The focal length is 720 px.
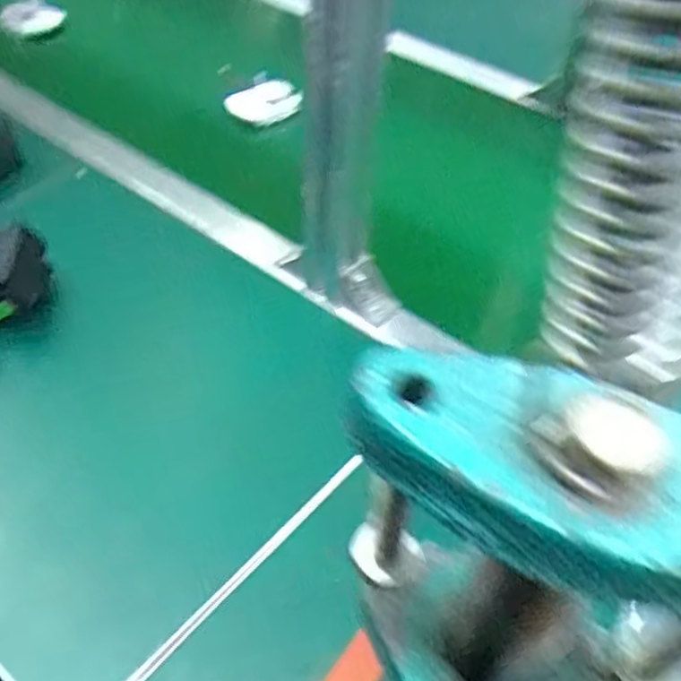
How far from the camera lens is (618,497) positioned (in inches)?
3.92

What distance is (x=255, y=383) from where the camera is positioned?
2.331ft

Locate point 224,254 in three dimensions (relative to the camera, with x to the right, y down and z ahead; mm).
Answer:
(-107, -80, 668)

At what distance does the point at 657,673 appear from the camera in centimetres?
13.7

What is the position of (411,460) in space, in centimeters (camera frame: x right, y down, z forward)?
(1.1, 1.8, 10.9)

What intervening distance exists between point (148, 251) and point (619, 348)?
66.0 cm

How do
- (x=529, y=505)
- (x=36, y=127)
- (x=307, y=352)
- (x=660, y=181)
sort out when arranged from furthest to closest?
(x=36, y=127) > (x=307, y=352) > (x=529, y=505) > (x=660, y=181)

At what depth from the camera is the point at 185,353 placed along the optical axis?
2.337 feet

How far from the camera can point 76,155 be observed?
73.1cm

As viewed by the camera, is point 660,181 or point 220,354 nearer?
point 660,181

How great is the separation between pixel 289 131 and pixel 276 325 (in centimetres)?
24.1

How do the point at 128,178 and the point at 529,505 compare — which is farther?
the point at 128,178

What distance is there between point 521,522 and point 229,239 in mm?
617

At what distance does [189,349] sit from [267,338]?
80mm

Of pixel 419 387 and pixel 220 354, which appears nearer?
pixel 419 387

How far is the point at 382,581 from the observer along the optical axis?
0.153 m

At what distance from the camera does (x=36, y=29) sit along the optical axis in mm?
823

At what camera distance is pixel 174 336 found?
27.87 inches

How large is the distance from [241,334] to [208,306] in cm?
4.2

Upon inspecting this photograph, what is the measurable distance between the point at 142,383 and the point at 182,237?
148 mm

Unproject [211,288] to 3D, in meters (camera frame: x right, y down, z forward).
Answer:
(-0.124, -0.050, 0.693)

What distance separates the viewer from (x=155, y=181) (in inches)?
27.40

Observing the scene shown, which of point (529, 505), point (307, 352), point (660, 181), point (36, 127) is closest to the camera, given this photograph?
point (660, 181)
